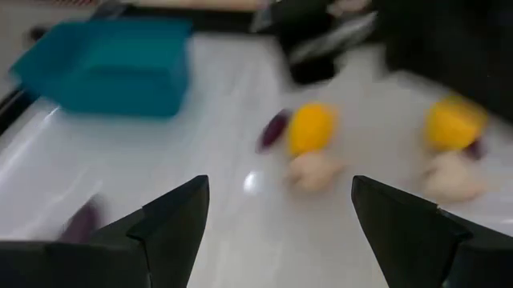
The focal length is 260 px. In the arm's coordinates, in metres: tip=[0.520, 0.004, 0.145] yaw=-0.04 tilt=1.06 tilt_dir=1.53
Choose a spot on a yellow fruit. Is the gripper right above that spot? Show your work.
Yellow fruit: at (313, 122)
Spot straight below the gripper: (272, 277)
Error right in the image ≈ 0.043 m
Error up in the image ≈ 0.131 m
Image right, in the arm's axes = (cos(yaw), sin(yaw)) = (cos(-0.04), sin(-0.04)) = (0.999, -0.040)
Image up, in the arm's axes = (-sin(yaw), cos(yaw)) = (0.040, 0.999)
Move = error right * image right + error up * image up = 0.043 * (0.999, -0.040) + 0.131 * (0.040, 0.999) = (0.048, 0.129) m
Target = tip + move = (0.520, 0.004) + (0.048, 0.129) = (0.568, 0.133) m
Distance to move = sqrt(0.048^2 + 0.129^2) = 0.138 m
Lined up (within 0.02 m)? 0.138 >= 0.02, so no
